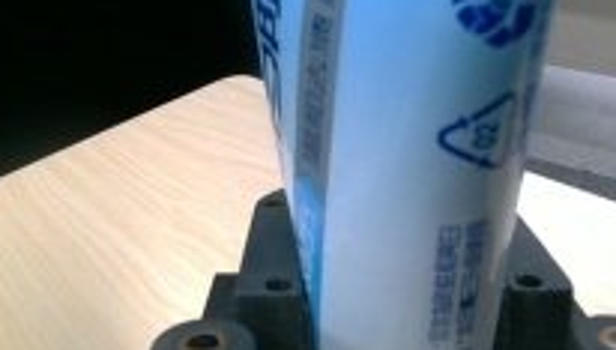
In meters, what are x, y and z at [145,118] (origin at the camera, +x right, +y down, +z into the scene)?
(-0.154, -0.054, 0.624)

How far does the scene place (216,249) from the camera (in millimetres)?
421

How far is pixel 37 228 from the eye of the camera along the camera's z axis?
485mm

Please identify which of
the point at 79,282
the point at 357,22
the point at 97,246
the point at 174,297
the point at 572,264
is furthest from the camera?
the point at 97,246

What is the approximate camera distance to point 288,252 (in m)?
0.09

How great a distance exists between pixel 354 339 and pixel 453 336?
0.01m

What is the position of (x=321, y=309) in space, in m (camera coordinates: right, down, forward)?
(0.002, 0.015, 0.074)

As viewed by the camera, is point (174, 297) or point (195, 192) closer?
point (174, 297)

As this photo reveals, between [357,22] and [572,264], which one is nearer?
[357,22]

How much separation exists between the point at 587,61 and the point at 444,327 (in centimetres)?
152.4

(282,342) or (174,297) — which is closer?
(282,342)

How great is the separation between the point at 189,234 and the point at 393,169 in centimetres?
39.4

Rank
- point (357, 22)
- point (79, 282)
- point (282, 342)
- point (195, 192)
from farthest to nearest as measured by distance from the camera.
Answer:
point (195, 192) → point (79, 282) → point (282, 342) → point (357, 22)

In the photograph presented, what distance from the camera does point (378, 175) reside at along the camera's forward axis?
0.06 meters

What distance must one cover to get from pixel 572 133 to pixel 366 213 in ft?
5.67

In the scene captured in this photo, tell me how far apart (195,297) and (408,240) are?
0.34 m

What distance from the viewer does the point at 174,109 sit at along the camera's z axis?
630mm

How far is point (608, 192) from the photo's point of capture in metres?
1.51

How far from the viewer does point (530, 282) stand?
0.258 feet

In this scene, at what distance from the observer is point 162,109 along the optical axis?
0.64m

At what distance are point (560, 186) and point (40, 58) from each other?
0.70 metres

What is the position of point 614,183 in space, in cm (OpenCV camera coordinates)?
(73.7, 2.2, 154.2)

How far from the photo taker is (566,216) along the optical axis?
1.278ft
